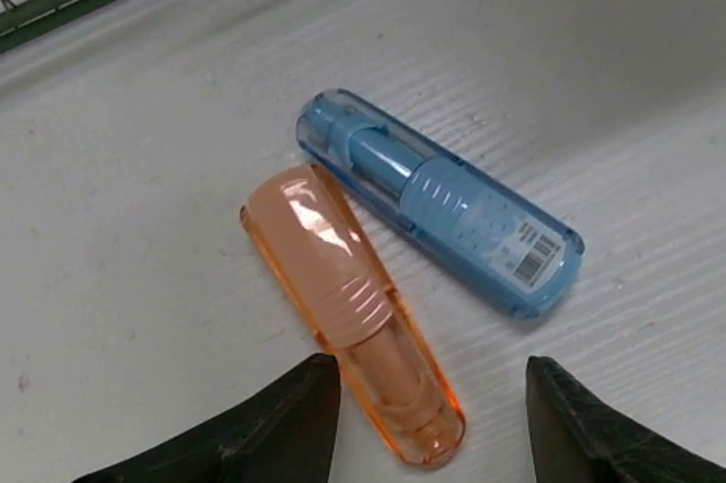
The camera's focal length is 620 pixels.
With the origin at the orange highlighter located at (298, 220) and x increasing to the left in the image, is the blue highlighter located at (510, 251)'s x coordinate negative or positive? negative
If the camera photo were rotated 360 degrees, which side of the blue highlighter located at (510, 251) would the orange highlighter located at (298, 220) appear on: left or right? left
